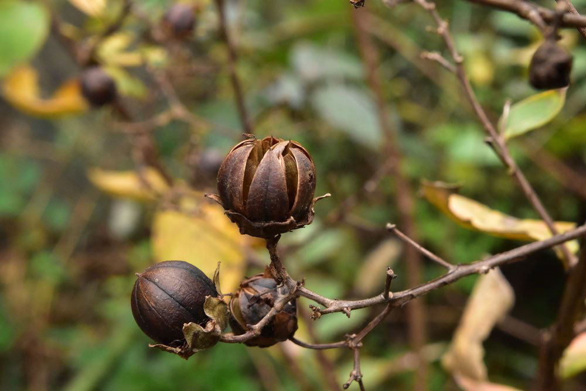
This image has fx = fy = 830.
camera-to-twig @ x=418, y=247 distance	0.11m
the twig @ x=418, y=247 length estimate	0.01m
sensor-to-yellow leaf @ x=489, y=216 distance	0.13m
